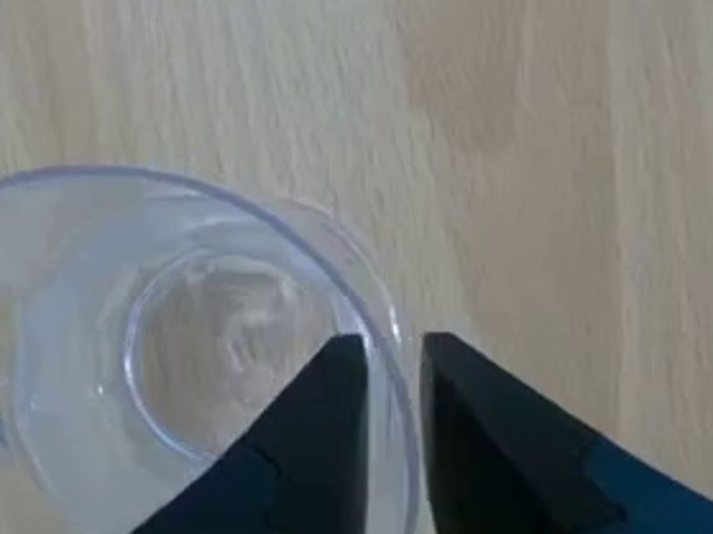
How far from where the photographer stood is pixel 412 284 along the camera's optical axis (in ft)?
0.58

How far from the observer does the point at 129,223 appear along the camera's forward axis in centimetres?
17.8

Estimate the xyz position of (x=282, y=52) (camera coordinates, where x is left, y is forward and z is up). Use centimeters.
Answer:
(1.6, 17.5, 4.6)

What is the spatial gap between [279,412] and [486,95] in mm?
111

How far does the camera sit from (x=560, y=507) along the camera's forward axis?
64mm

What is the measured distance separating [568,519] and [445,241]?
11.6 centimetres

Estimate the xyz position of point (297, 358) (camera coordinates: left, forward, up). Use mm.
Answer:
(13, 175, -19)

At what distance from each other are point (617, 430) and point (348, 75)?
0.306ft

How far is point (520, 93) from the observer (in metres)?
0.17

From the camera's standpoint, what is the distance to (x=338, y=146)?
6.93 inches

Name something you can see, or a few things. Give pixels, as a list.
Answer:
- small clear glass mug (103,353)

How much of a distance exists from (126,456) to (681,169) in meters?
0.13

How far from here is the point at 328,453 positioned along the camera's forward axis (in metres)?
0.07

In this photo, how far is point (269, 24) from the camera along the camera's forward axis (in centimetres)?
17.5

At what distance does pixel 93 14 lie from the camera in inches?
6.97
